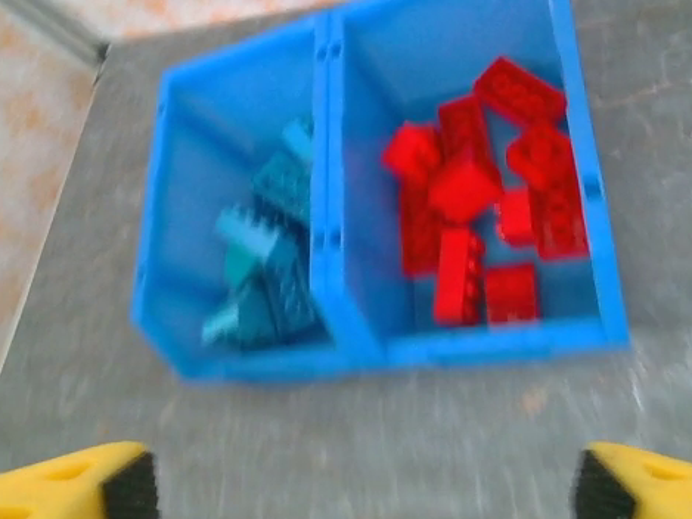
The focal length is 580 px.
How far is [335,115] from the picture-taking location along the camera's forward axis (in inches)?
14.36

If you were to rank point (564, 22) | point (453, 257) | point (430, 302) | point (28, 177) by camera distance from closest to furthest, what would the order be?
point (564, 22) → point (453, 257) → point (430, 302) → point (28, 177)

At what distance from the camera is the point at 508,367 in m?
0.380

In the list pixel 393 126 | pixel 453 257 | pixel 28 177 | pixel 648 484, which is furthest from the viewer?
pixel 28 177

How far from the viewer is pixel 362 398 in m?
0.421

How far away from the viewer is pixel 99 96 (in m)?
0.691

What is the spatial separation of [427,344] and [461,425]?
73mm

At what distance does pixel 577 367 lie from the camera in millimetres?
361

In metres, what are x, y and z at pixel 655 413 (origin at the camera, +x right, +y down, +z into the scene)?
(0.182, 0.091, 0.333)

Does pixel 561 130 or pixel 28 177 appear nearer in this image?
pixel 561 130

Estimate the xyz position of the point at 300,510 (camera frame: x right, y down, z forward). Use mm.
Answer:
(-33, 181, 417)

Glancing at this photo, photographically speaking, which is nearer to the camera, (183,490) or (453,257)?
(453,257)

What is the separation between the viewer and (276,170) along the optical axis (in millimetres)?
465

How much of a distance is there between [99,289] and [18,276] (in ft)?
0.643

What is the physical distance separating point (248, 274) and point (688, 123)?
332 mm

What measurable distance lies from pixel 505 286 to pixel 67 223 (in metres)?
0.495

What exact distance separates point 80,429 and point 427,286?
0.356 m

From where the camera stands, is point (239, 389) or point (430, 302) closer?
point (430, 302)

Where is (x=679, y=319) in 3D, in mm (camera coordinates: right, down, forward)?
(202, 36, 342)

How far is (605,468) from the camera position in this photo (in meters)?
0.083

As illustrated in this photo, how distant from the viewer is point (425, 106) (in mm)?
463

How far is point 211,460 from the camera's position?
0.465m
